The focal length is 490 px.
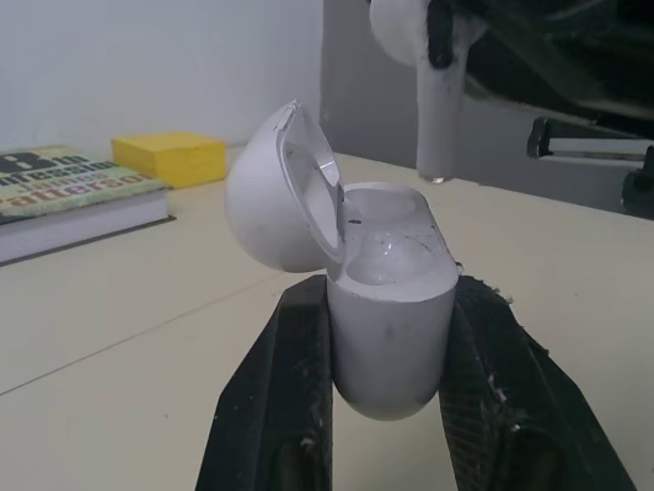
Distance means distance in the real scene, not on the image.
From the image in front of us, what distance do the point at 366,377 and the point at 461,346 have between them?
0.051 ft

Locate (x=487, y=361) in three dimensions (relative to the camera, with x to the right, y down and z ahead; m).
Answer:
(0.022, 0.016, 0.064)

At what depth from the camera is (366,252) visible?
0.078 metres

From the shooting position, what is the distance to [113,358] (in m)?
0.269

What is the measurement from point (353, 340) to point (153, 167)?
0.553 meters

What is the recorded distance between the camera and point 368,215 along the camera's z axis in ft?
0.283

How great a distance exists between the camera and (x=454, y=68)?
0.240 feet

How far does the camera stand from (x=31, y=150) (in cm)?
57.3

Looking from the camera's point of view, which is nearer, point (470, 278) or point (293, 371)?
point (293, 371)

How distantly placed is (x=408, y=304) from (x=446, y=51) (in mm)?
37

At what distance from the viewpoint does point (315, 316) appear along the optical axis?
75 millimetres

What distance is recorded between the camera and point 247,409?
0.062 m

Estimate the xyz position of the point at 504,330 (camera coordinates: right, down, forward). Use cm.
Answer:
(2.6, 1.2, 6.9)

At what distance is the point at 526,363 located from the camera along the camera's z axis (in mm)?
64

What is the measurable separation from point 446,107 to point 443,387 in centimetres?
4.6

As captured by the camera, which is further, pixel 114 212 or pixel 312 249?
pixel 114 212

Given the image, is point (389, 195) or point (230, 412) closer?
point (230, 412)

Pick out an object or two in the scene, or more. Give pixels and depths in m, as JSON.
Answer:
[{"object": "lid", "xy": [278, 207], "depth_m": 0.067}, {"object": "earbud case", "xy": [387, 325], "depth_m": 0.071}]
